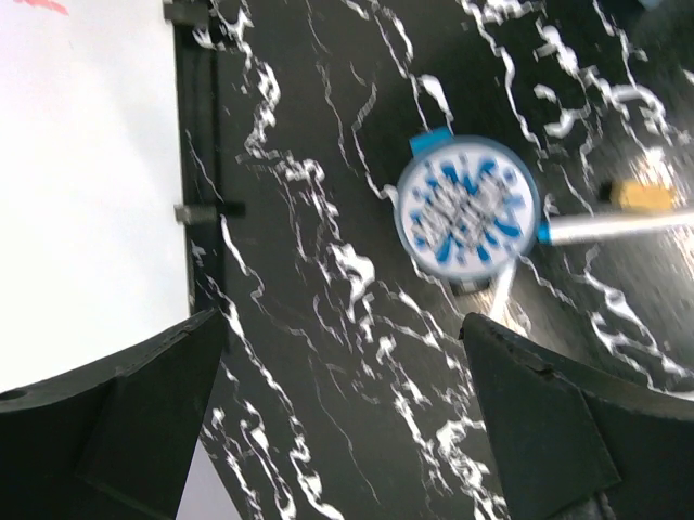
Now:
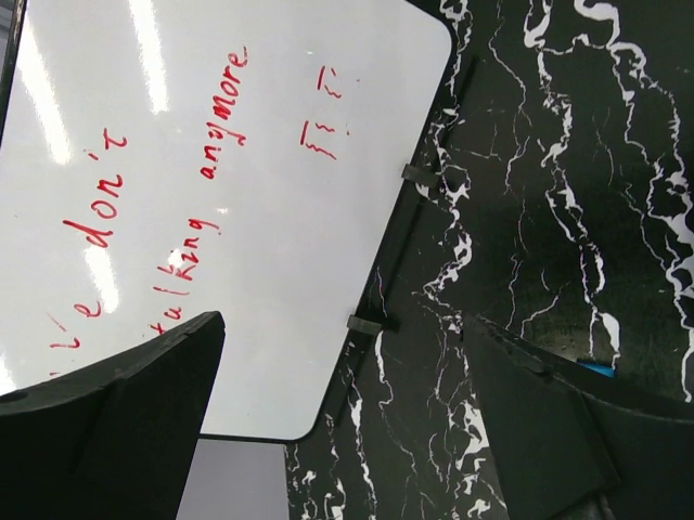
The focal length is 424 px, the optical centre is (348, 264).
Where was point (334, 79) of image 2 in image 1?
out of view
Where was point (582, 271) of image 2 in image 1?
[387, 43]
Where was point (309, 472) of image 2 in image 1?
[215, 411]
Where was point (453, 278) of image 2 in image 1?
[271, 122]
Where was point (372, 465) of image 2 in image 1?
[270, 363]
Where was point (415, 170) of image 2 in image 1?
[181, 6]
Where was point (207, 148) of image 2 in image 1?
out of view
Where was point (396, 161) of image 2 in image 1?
[153, 5]
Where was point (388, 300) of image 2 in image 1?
[222, 184]
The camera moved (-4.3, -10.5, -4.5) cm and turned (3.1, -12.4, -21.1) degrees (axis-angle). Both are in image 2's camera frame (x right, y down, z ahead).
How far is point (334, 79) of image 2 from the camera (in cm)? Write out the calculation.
In image 1: out of view, so can't triangulate
Depth by eye ≈ 33.4 cm
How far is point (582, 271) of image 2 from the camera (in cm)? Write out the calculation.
In image 1: (387, 43)
Lens distortion: small
Corrected for the turn = (387, 43) rotated by (-3.1, 12.4, 21.1) degrees = (556, 105)
Parallax in y = 105 - 271 = -166 px
Pixels from centre = 105 - 264 = -159 px
Depth = (focal length · move down - pixels from centre · move ahead) / parallax = (424 · (-10.5) - (-159) · (-4.5)) / (-166) = (-4452 - 715.5) / (-166) = -5167.5 / (-166) = 31.1 cm
